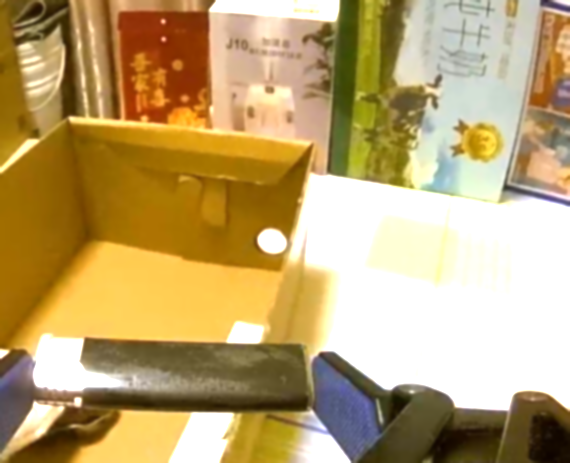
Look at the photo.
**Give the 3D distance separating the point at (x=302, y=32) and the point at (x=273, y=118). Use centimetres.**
About 10.6 centimeters

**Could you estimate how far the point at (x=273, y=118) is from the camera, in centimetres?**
About 59.8 centimeters

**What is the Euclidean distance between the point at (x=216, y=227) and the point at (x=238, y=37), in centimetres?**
About 21.6 centimeters

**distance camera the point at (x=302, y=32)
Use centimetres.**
About 53.3 centimeters

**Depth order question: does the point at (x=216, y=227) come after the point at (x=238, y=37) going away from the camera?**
No

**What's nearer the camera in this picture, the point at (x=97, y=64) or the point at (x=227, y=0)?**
The point at (x=227, y=0)

